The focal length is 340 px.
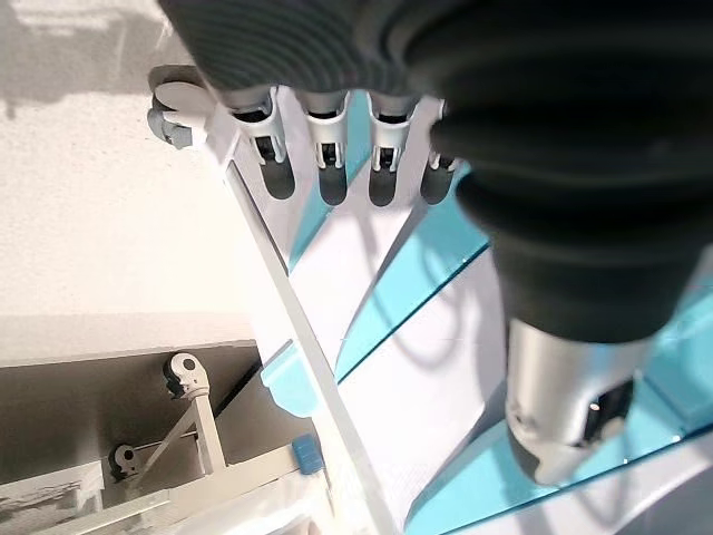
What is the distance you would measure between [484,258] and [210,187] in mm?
724

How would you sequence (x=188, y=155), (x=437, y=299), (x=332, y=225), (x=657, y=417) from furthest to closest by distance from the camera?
(x=188, y=155) > (x=332, y=225) > (x=437, y=299) > (x=657, y=417)

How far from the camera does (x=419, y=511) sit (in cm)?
21.6

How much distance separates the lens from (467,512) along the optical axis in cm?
19.2

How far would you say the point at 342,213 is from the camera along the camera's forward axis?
0.890 ft

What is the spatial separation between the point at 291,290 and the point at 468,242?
0.190 meters

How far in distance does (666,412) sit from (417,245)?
138 millimetres

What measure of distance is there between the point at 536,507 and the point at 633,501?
41 millimetres

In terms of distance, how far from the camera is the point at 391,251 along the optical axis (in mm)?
233

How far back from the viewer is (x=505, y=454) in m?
0.173

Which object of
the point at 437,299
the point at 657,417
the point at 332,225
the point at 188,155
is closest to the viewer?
the point at 657,417

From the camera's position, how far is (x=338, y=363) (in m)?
0.278

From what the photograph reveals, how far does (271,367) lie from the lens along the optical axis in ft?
1.412

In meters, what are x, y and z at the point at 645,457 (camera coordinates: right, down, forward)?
(0.117, 0.064, 0.136)

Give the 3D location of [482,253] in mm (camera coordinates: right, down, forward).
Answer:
(70, -22, 182)

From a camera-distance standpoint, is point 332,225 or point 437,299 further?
point 332,225

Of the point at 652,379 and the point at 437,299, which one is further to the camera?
the point at 437,299

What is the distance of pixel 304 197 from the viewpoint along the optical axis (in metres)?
0.310

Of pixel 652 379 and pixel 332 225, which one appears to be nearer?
pixel 652 379

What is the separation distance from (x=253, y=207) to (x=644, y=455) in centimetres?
36.3

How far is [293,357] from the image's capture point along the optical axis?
0.406 meters

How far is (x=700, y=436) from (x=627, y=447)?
24 mm

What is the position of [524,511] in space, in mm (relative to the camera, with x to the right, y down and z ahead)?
(85, 106, 169)
